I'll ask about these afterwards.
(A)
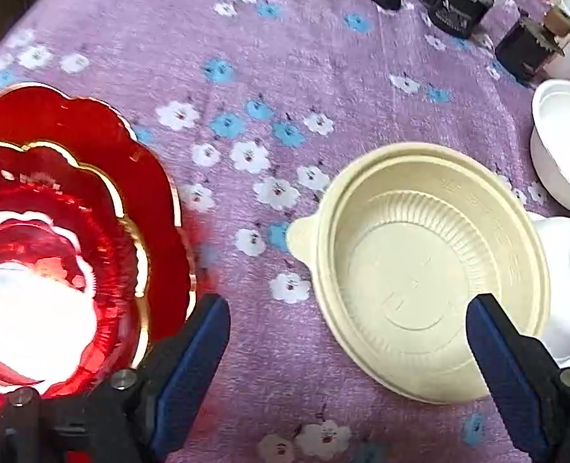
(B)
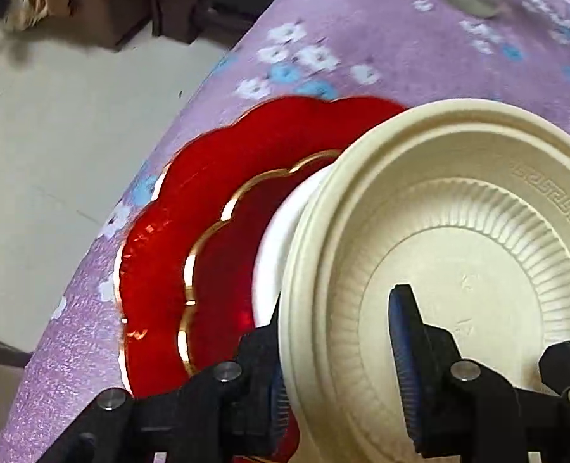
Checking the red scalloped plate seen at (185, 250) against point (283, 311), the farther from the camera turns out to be the red scalloped plate seen at (185, 250).
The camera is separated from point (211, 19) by 1092 mm.
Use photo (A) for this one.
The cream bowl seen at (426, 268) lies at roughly 230 mm from the camera.
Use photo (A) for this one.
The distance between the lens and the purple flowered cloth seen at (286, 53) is 280 mm.
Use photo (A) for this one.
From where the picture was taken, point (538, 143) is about 272 mm away.
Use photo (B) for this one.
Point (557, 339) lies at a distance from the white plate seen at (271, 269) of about 124 mm.
